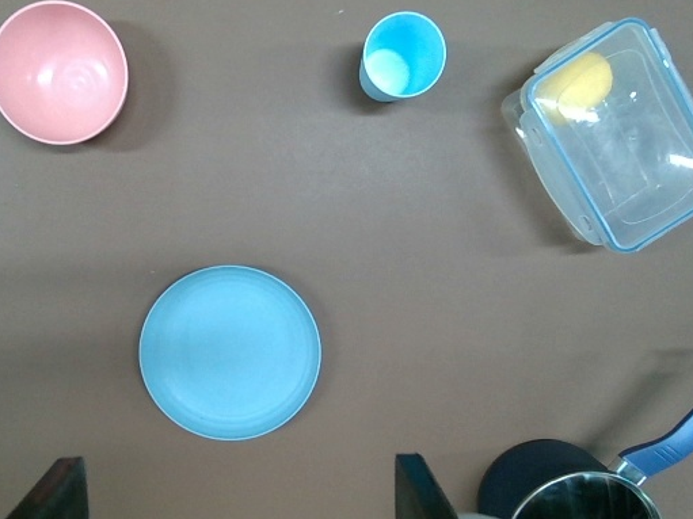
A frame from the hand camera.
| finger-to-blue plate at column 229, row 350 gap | 43.4 cm. |
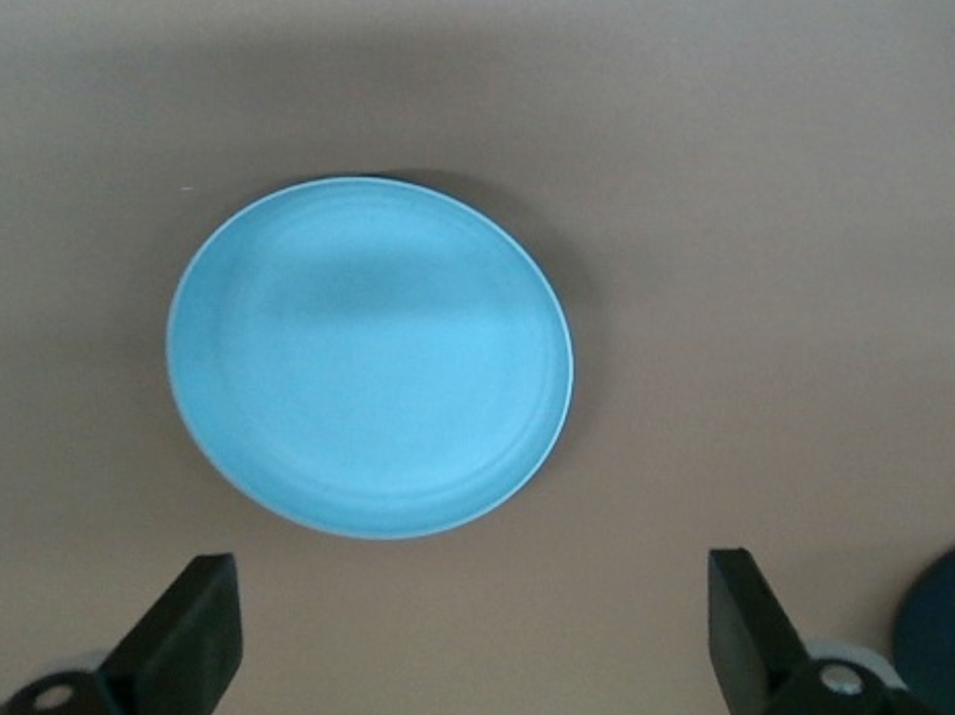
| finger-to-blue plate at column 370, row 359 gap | 25.9 cm. |
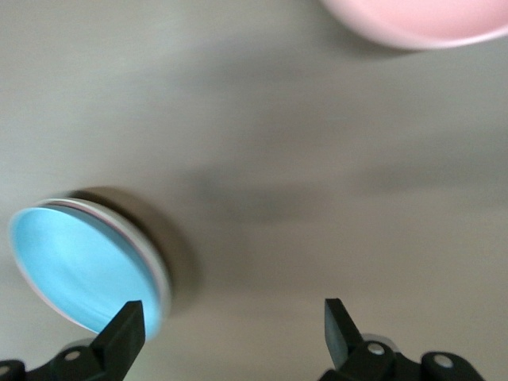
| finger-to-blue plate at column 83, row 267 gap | 28.5 cm. |
